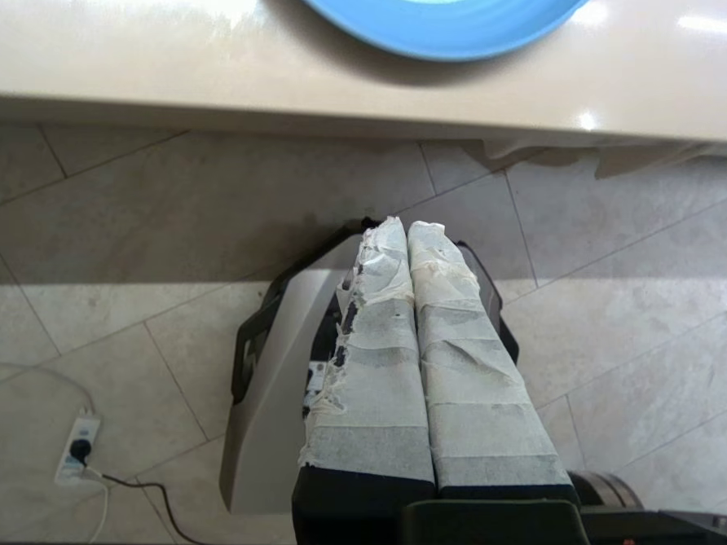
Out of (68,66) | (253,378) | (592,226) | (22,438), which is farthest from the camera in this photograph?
(592,226)

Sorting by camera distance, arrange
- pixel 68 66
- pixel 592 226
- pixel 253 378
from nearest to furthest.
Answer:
pixel 68 66
pixel 253 378
pixel 592 226

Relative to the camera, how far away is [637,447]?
158.7 cm

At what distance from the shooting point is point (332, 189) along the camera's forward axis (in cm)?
116.8

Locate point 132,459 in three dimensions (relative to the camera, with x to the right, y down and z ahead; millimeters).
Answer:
(-528, 429, 1205)

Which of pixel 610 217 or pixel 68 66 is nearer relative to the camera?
pixel 68 66

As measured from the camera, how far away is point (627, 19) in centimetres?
27.7

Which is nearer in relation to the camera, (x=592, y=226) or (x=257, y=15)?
(x=257, y=15)

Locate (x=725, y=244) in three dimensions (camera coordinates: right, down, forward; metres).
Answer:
(1.001, -0.076, 1.453)

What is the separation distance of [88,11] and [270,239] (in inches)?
37.42

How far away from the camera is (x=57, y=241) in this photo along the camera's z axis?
106.3cm

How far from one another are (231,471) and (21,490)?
523 mm

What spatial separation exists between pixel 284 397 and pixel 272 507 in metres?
0.240

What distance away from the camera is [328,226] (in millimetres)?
1185

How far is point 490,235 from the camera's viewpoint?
1.283 meters

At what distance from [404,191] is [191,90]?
3.267 ft

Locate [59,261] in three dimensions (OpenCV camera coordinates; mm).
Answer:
(-619, -21, 1072)

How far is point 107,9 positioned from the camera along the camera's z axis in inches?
8.60

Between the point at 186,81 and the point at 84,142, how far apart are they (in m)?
0.947

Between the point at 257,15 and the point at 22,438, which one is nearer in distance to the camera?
the point at 257,15

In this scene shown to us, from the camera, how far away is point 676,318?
1.483 metres

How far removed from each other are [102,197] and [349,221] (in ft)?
1.681

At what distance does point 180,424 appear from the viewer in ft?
3.979
